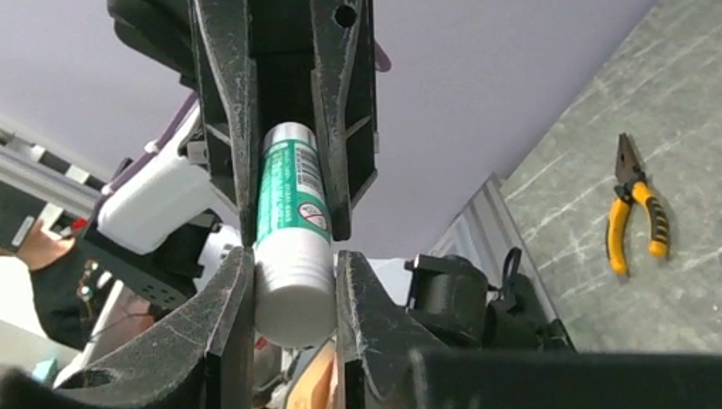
### please estimate depth for pixel 187,44
Answer in a sentence.
As far as I can tell, pixel 187,44 is 31.8 cm from the camera.

### Report the depth value at pixel 108,323. Tell me briefly.
The distance between the lens and pixel 108,323 is 93.6 cm.

### Is pixel 441,144 more than 160 cm from where the picture was taken?
Nope

### Give the depth of pixel 71,182 relative to the camera. Tell me briefly.
The depth of pixel 71,182 is 79.9 cm.

### Give me the depth of pixel 555,131. Tell me briefly.
Pixel 555,131 lies at roughly 76.1 cm from the camera.

### Depth estimate for pixel 458,165, please. Tell me briefly.
The scene depth at pixel 458,165 is 82.5 cm.

### What depth would a depth sensor at the camera report for pixel 500,203? Tell me briefly.
Pixel 500,203 sits 78.8 cm from the camera.

